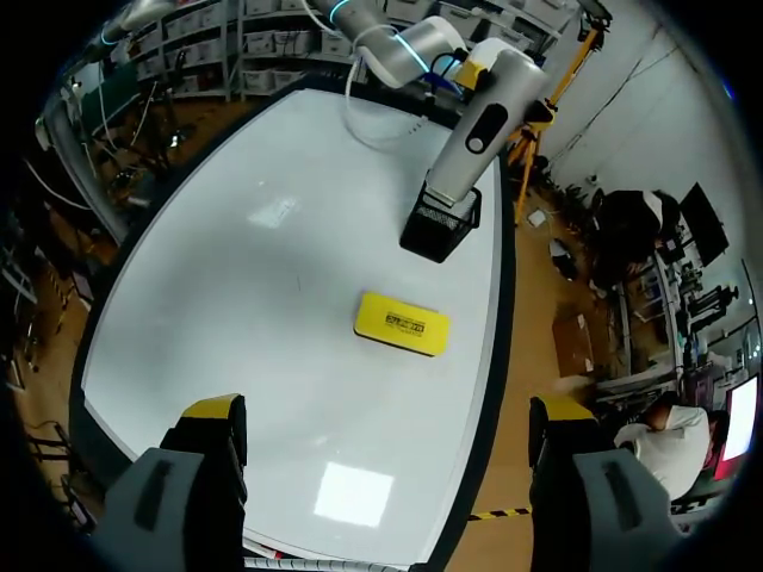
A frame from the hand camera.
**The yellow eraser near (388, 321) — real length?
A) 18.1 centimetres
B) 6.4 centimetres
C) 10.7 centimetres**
C

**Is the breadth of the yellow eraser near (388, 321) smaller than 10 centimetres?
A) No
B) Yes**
B

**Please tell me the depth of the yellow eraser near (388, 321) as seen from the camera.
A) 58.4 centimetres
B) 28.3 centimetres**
B

